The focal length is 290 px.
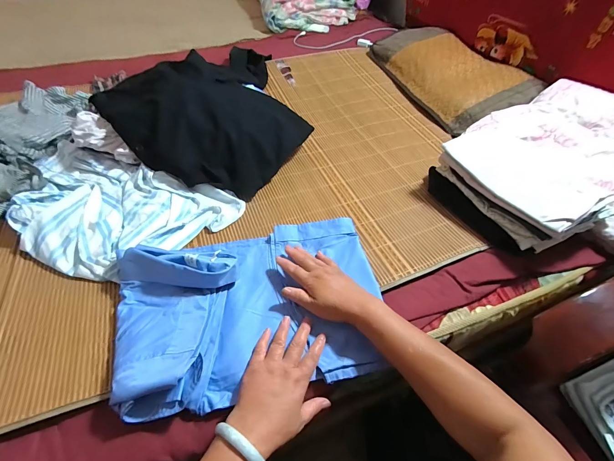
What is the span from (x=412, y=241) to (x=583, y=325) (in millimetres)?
273

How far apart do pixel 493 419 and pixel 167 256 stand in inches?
19.13

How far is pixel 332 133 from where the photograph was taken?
86.2 cm

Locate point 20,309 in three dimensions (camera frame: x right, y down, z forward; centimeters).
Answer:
(-45.2, 12.6, 46.6)

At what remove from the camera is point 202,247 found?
55.6cm

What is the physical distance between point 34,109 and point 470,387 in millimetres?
1130

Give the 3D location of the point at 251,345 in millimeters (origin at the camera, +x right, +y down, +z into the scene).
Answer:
(-83, 172, 442)

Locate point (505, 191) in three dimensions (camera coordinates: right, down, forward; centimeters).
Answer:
(38.1, -7.5, 56.5)

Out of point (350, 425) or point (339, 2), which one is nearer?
point (350, 425)

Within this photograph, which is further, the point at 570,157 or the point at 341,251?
the point at 570,157

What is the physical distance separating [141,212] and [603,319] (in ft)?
2.464

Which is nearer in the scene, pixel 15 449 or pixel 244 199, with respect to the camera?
pixel 15 449

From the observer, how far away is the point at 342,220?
23.50 inches

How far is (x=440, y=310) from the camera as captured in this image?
1.666ft

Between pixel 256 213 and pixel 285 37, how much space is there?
0.997 m

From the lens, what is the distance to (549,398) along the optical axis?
527 mm

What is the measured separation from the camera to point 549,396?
527 mm

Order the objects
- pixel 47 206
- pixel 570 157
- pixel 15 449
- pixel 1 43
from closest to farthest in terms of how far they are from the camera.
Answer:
pixel 15 449, pixel 47 206, pixel 570 157, pixel 1 43

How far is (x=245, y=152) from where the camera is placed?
63.2cm

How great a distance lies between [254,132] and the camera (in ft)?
2.172

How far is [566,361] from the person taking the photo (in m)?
0.409

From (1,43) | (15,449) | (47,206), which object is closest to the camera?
(15,449)

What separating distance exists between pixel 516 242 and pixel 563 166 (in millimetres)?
277
